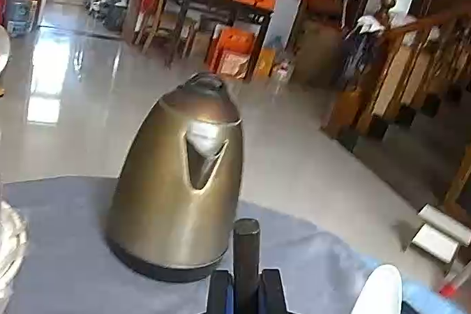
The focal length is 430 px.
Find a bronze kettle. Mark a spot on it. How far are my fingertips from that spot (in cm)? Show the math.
Where the fingertips would meet: pixel (234, 284), depth ≈ 13.1 cm
Bronze kettle: pixel (170, 218), depth ≈ 47.3 cm
Ahead = object depth - fingertip depth = 47.3 - 13.1 = 34.2 cm
Right of the fingertips ≈ -7.2 cm
Down from the fingertips ≈ 1.5 cm
Distance = √(ahead² + right² + down²) = √(34.2² + (-7.2)² + 1.5²) = 35.0 cm
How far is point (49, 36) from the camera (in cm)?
373.6
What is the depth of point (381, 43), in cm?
296.3
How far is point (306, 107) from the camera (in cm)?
399.9
